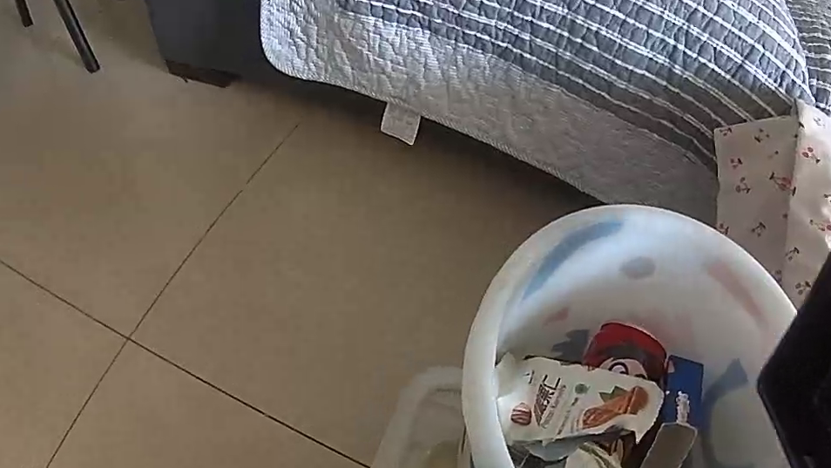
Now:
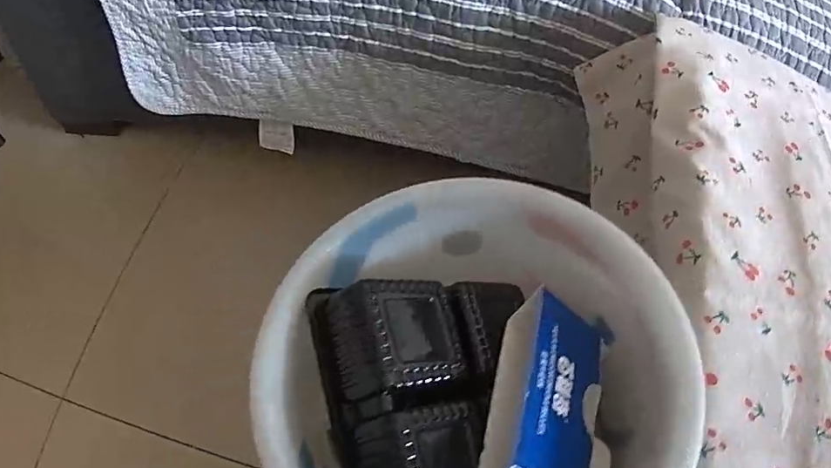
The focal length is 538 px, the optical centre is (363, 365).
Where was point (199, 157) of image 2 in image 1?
[309, 127]
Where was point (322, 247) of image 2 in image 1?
[544, 240]
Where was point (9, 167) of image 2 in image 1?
[98, 95]
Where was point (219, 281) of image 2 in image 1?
[316, 253]
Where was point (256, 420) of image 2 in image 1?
[477, 394]
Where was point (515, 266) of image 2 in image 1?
[675, 302]
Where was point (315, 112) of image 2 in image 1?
[449, 109]
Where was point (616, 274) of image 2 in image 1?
[769, 326]
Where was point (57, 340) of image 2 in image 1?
[132, 278]
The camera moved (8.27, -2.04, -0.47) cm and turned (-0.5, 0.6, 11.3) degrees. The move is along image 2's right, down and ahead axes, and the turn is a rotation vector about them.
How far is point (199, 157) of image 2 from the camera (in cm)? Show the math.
Match in image 1: (309, 127)
Lens distortion: too large to triangulate
Estimated depth ≈ 67.1 cm
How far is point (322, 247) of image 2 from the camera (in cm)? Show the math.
Match in image 1: (544, 240)
Lens distortion: too large to triangulate
Estimated depth ≈ 22.9 cm
